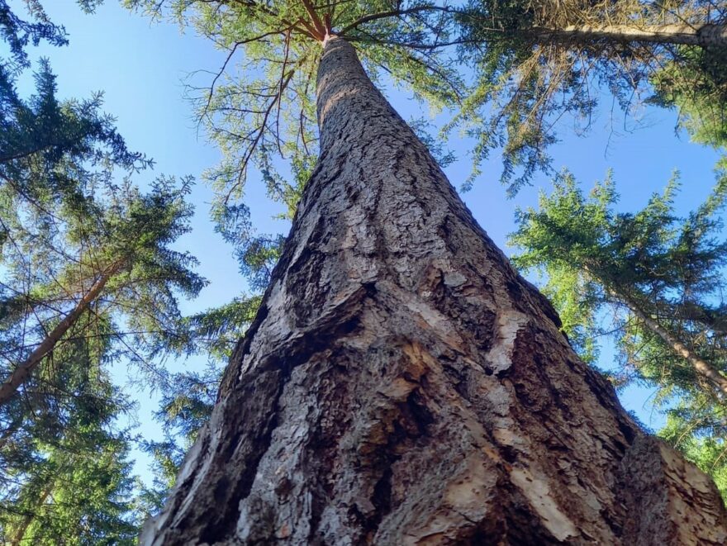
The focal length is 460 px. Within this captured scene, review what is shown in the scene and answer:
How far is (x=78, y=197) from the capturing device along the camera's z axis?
24.8ft

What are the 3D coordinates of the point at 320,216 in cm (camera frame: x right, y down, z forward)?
(-19, -25, 204)

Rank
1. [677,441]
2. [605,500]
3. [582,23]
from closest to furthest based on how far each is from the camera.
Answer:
[605,500] → [582,23] → [677,441]

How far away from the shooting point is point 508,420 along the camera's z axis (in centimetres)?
108

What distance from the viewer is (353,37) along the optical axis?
8094mm

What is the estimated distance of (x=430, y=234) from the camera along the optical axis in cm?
175

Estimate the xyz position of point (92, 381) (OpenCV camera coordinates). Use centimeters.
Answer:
(-521, 208, 877)

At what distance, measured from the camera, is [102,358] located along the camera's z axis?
8.06 metres

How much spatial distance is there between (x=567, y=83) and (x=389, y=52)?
351 centimetres

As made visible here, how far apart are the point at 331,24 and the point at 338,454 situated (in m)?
9.10

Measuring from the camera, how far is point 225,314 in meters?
6.87

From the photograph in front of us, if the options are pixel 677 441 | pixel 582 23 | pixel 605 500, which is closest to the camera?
pixel 605 500

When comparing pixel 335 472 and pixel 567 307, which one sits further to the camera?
pixel 567 307

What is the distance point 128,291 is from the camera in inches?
361

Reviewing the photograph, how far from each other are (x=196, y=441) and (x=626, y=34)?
673 centimetres

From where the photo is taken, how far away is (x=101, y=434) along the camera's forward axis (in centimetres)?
878

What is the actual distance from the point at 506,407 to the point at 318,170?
76.8 inches

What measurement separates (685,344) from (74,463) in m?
13.3

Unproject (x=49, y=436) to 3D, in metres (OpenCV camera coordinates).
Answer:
(-4.94, 2.58, 7.18)

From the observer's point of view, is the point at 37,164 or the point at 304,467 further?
the point at 37,164

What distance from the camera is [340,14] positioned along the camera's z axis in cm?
840

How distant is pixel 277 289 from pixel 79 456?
365 inches

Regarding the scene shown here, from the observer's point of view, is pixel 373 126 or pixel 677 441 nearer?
pixel 373 126
